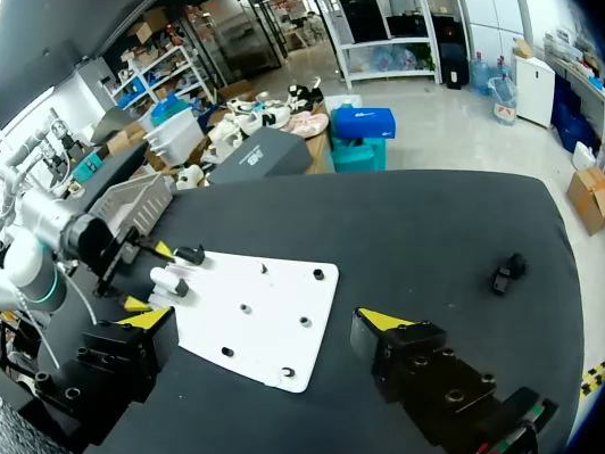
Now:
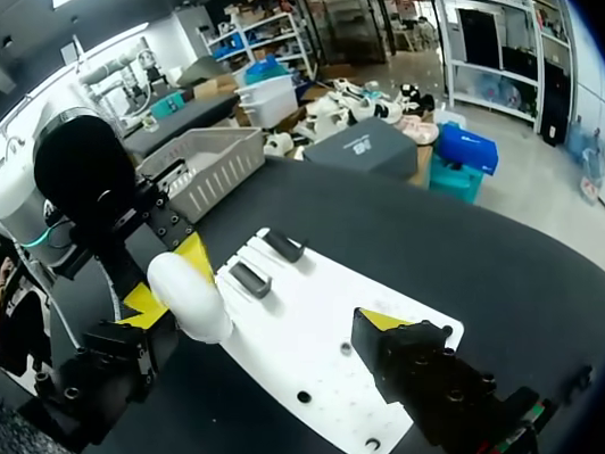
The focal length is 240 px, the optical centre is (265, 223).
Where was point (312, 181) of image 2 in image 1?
[207, 201]
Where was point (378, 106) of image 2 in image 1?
[264, 116]
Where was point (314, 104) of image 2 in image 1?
[215, 129]
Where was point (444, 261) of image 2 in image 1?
[312, 225]
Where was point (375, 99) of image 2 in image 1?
[262, 110]
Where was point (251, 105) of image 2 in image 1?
[161, 146]
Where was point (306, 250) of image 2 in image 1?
[206, 253]
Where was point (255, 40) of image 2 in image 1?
[154, 80]
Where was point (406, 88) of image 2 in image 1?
[293, 89]
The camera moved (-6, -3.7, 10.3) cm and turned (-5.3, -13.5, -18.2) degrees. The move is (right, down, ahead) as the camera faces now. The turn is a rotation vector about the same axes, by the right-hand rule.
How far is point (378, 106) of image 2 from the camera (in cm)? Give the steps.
In image 1: (264, 116)
Lens distortion: too large to triangulate
Estimated depth ≈ 74.2 cm
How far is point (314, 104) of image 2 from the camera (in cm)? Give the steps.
In image 1: (215, 129)
Lens distortion: too large to triangulate
Estimated depth ≈ 125.9 cm
